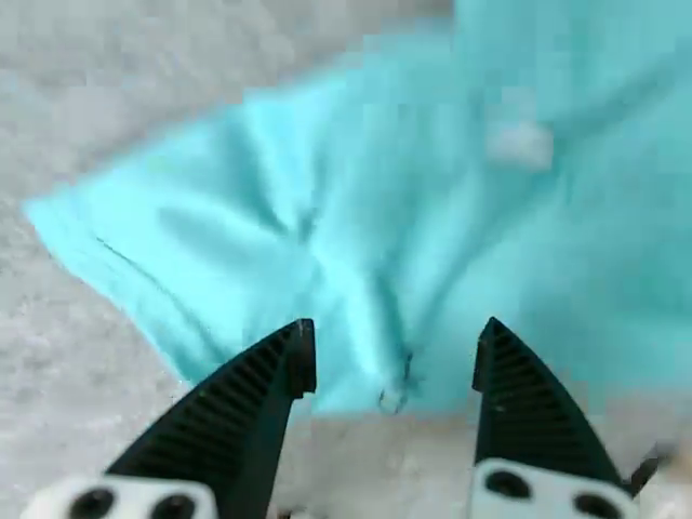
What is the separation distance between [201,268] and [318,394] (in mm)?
76

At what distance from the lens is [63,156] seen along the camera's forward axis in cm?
18.2

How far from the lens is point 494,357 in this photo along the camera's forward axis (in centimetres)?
11.2

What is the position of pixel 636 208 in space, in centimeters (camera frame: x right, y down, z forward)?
(11.8, -1.8, 19.3)

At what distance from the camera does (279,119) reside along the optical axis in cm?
17.9

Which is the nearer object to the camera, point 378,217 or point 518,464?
point 518,464

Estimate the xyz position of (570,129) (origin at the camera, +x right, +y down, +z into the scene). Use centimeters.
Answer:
(8.7, -4.5, 18.1)

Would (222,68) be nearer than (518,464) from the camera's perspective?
No

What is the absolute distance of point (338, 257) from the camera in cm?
19.8

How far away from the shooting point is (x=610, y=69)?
0.174 m

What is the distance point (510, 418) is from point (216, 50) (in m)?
0.147

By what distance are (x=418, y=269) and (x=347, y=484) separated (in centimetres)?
11.4

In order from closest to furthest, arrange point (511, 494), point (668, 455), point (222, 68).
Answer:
point (511, 494)
point (222, 68)
point (668, 455)

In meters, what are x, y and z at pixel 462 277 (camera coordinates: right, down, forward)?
(0.053, 0.010, 0.202)

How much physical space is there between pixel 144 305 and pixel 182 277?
0.021 m

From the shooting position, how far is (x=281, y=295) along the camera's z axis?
20.3 cm

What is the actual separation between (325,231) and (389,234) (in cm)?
2.5

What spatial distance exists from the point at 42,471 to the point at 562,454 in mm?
241

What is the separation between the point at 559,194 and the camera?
19.0cm

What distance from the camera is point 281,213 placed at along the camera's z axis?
191mm

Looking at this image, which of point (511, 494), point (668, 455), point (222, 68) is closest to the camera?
point (511, 494)

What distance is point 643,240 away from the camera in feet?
0.648
